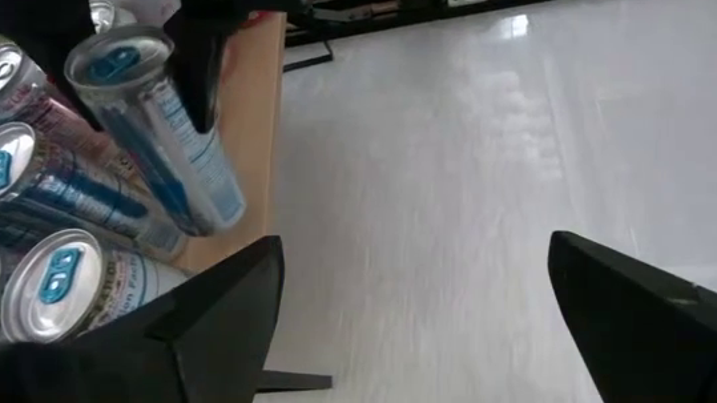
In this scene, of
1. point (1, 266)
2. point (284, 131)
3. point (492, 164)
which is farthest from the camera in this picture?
point (284, 131)

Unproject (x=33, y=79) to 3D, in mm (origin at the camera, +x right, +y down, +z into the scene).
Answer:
(-228, -86, 307)

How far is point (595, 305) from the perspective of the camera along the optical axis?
8.7 cm

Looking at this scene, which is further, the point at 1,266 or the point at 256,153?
the point at 256,153

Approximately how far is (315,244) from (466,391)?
8.35 inches

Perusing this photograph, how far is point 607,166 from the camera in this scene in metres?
0.411

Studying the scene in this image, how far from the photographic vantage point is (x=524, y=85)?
0.475m

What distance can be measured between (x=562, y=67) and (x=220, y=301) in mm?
500

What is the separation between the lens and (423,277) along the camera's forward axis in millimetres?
427

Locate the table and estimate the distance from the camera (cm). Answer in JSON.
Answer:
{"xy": [510, 28], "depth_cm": 51.2}

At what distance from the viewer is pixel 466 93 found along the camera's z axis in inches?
19.50

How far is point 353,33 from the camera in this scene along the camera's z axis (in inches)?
23.02

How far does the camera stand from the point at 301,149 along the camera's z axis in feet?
1.766

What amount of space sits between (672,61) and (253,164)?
1.442 ft

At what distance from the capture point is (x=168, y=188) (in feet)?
0.839

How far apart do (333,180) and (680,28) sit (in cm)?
41.7

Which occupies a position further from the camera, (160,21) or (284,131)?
(284,131)

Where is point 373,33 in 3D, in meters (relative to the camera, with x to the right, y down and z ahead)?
(0.020, -0.229, 0.579)
